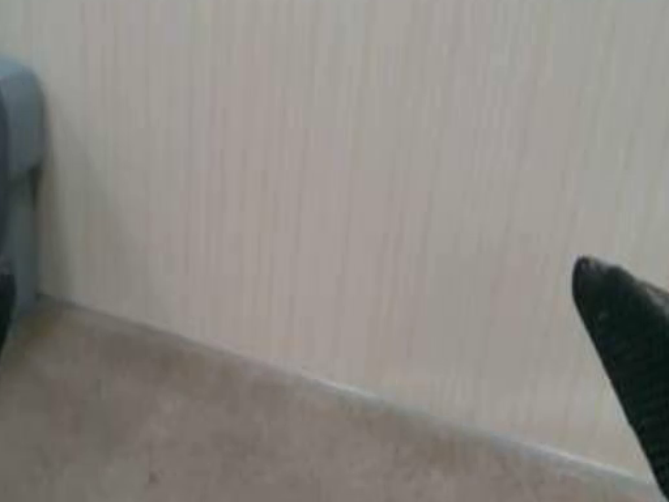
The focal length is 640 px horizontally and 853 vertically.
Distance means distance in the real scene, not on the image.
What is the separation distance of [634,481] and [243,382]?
0.50 meters

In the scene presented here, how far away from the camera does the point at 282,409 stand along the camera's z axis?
0.84 meters

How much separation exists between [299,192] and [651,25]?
399mm

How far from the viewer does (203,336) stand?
36.16 inches

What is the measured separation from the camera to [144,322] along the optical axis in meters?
0.93

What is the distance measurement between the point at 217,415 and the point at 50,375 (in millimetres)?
230

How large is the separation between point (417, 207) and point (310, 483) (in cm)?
27.8

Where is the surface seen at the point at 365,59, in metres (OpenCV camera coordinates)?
(0.031, -0.166, 0.753)

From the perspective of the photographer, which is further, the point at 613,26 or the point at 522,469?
the point at 522,469

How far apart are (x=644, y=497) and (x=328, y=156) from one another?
1.613 feet

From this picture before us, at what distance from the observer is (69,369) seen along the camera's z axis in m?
0.82

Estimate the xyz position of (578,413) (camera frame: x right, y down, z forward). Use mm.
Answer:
(292, 150, 827)

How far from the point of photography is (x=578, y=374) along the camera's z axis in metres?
0.81

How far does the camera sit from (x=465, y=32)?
721mm

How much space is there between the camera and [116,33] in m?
0.81

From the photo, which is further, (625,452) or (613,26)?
(625,452)

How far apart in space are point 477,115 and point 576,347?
24.4cm

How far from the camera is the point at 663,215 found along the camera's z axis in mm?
736

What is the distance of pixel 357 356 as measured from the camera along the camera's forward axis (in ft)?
2.86

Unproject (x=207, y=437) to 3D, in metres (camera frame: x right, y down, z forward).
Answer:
(-0.160, 0.173, 0.771)

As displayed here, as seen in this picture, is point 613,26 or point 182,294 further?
point 182,294
